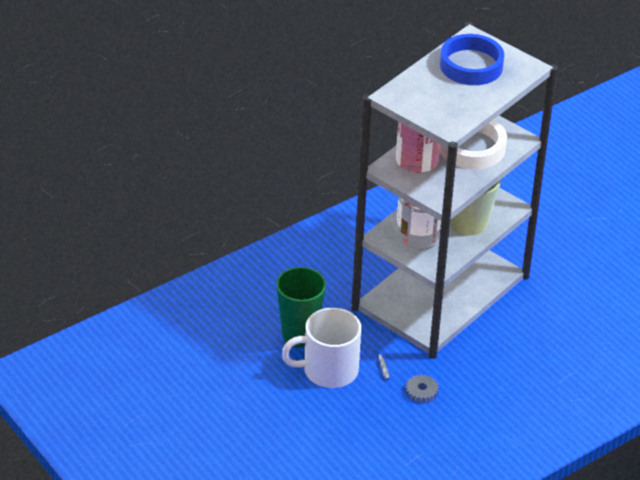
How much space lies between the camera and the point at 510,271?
3235 mm

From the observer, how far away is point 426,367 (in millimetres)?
3091

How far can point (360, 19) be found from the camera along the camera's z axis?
16.120 ft

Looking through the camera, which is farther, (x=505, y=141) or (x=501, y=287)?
(x=501, y=287)

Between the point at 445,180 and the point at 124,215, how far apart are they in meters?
1.61

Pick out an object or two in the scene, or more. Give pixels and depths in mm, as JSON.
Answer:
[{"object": "mug", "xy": [329, 348], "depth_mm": 2999}, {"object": "gear", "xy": [424, 384], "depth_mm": 3052}]

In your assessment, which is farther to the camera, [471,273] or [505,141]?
[471,273]

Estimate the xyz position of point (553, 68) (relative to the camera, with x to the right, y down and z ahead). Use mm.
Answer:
(336, -247, 2964)

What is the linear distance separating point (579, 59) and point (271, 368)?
1.97m

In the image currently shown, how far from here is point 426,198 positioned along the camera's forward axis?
9.675ft

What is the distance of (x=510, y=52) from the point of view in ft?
9.81

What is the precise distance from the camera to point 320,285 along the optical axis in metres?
3.08

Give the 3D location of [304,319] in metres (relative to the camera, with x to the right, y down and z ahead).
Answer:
(-0.023, 0.118, 3.065)

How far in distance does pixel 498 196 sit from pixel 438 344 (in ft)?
0.82

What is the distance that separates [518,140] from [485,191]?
0.12m

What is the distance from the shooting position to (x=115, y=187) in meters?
4.43

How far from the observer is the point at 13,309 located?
163.30 inches
